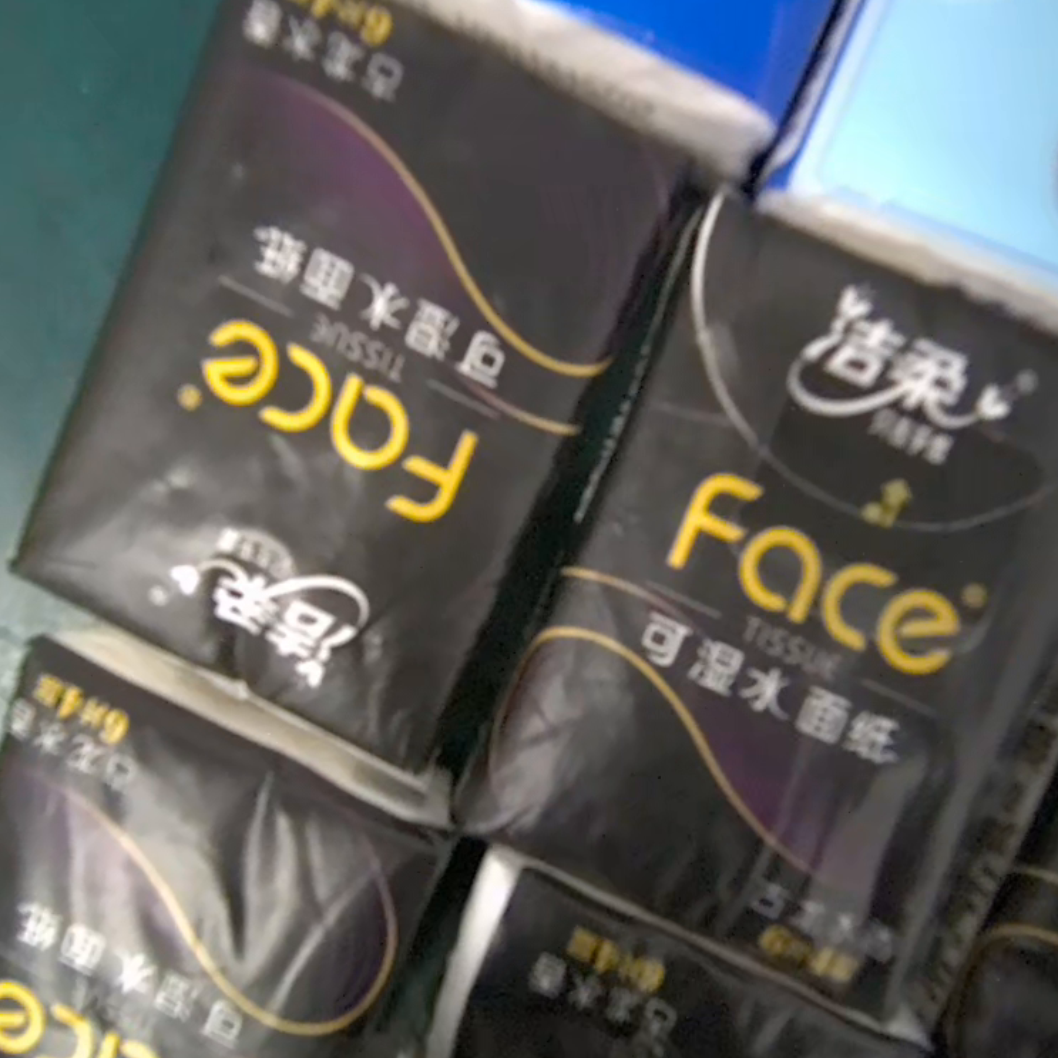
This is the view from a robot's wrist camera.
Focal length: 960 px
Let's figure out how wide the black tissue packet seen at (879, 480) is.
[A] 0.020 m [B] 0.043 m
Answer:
B
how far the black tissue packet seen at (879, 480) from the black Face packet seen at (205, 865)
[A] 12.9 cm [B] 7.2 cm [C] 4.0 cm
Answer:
B
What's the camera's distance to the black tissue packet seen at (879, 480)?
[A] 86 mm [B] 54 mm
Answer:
A
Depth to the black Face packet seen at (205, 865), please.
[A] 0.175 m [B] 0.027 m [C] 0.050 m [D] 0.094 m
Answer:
D
